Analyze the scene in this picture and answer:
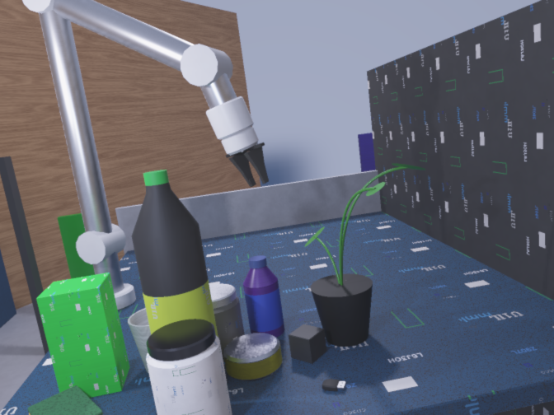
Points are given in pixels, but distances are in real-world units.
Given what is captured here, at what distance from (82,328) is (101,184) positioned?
0.407m

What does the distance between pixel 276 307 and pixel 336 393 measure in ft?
0.667

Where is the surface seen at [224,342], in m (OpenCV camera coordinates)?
(-0.081, 0.210, 0.702)

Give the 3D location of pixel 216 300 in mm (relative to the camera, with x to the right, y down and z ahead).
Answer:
(-92, 143, 692)

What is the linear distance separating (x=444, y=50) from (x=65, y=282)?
881 mm

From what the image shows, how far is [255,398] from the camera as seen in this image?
1.972ft

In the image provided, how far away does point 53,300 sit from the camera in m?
0.629

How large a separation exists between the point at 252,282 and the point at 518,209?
1.640ft

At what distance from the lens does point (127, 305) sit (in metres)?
0.996

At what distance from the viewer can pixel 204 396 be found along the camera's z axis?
51.0 cm

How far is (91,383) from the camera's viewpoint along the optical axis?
656mm

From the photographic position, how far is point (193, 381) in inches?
19.76

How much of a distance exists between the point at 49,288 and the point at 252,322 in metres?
0.314

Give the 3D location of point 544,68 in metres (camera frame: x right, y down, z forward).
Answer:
(0.418, -0.217, 0.695)

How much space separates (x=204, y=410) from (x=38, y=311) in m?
2.353

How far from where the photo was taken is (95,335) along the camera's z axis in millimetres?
645

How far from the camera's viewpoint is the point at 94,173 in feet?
3.126

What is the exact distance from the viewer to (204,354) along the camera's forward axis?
1.673ft
